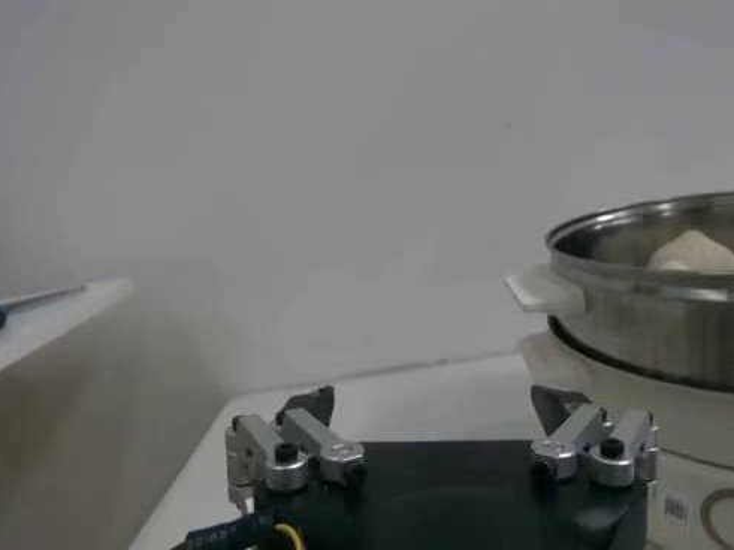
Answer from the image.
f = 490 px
> between the surface at (274, 464) and the surface at (126, 186) which is further from camera
Tell me briefly.
The surface at (126, 186) is more distant.
> between the surface at (94, 389) and the surface at (449, 473) which is further from camera
Tell me briefly.
The surface at (94, 389) is more distant.
> between the surface at (707, 392) and the surface at (272, 166) which is further from camera
Tell me briefly.
The surface at (272, 166) is more distant.
> Measure how far the surface at (302, 271) and the surface at (449, 473) are from each other. Tell me briefly.
My estimate is 54.9 cm.
> Work out how far the surface at (302, 271) is from the camera's viewpoint. Tell me briefly.
Looks like 69.3 cm.
> how far is the surface at (707, 392) from the surface at (274, 464) in real life
Tell me briefly.
Around 25.0 cm, point to point.
